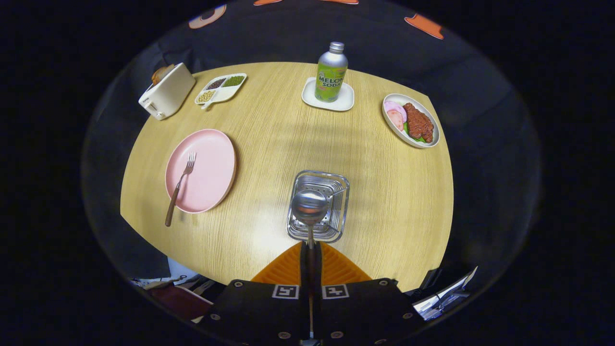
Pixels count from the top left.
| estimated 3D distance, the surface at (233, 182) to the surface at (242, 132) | 13 cm. |
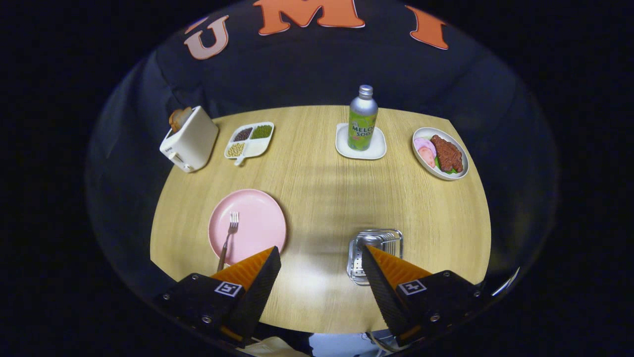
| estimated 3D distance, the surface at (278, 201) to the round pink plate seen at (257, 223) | 7 cm. |
